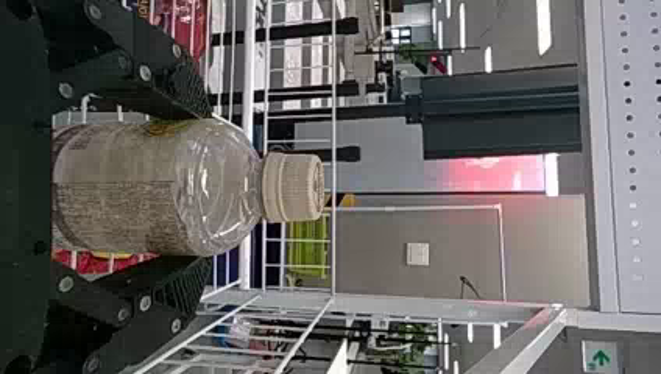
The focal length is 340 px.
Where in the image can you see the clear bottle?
(156, 190)

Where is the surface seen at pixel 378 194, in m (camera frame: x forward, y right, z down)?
(1.987, 0.248, 0.049)

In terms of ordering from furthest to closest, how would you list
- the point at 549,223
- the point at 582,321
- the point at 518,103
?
the point at 549,223, the point at 518,103, the point at 582,321

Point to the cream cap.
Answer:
[293, 187]

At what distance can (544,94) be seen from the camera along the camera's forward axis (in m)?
1.22

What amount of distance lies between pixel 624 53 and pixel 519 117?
3.376ft

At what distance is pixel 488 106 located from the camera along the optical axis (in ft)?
4.05

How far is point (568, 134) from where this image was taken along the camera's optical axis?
4.035 feet

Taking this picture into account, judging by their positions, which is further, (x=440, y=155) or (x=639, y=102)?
(x=440, y=155)

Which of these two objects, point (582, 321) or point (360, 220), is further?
point (360, 220)

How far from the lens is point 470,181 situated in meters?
1.91

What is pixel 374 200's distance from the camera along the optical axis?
199.4 centimetres

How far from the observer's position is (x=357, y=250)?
1977mm

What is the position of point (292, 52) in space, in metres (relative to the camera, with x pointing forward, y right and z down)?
(3.293, -0.422, -1.301)

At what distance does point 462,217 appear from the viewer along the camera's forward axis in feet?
6.15

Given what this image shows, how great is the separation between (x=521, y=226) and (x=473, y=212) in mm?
264

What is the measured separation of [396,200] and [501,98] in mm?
884

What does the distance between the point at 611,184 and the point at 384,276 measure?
170.9 cm

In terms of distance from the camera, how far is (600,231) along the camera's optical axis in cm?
30.2
